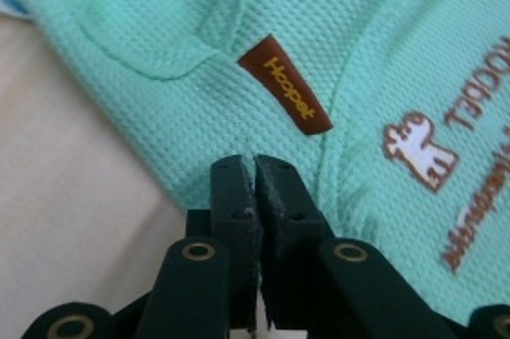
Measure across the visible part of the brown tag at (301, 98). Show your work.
Actual span ≈ 2.8 cm
Opposite edges: (254, 49), (329, 128)
Span in pixels = √((329 − 254)² + (128 − 49)²) = 109 px
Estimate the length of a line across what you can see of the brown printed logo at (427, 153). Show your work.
Actual span ≈ 2.0 cm
Opposite edges: (390, 124), (452, 172)
Span in pixels = √((452 − 390)² + (172 − 124)²) = 78 px
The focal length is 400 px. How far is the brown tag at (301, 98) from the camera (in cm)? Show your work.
Depth = focal length × actual span / span in pixels = 400 × 2.8 / 109 = 10.3 cm
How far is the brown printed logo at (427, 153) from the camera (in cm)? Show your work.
Depth = focal length × actual span / span in pixels = 400 × 2.0 / 78 = 10.3 cm
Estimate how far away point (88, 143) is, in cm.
11.6
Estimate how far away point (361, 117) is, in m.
0.105
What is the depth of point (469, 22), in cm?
12.9
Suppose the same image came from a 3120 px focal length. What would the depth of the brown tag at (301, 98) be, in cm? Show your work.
Depth = focal length × actual span / span in pixels = 3120 × 2.8 / 109 = 80.1 cm
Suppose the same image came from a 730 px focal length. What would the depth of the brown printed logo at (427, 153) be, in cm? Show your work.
Depth = focal length × actual span / span in pixels = 730 × 2.0 / 78 = 18.7 cm
